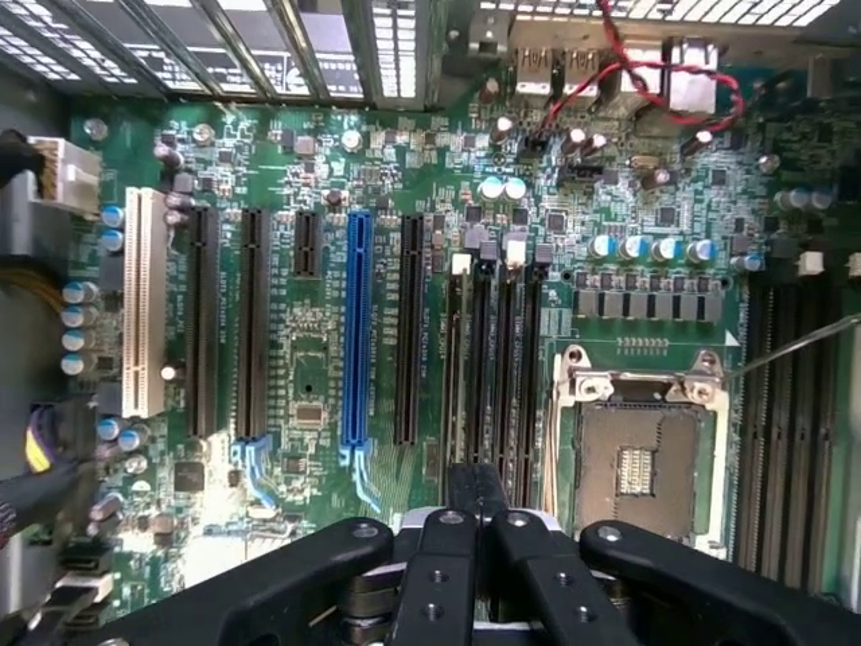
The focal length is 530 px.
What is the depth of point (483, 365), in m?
0.21
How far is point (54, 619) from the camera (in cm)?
18.8
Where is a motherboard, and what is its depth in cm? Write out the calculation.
Position in the image: (332, 306)
Opposite edges: (63, 360), (747, 312)
Apparent span = √((747 − 63)² + (360 − 312)²) = 686 px
Real span ≈ 27.1 cm
Distance from the camera = focal length × real span / apparent span = 530 × 27.1 / 686 = 20.9 cm
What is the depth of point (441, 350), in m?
0.21
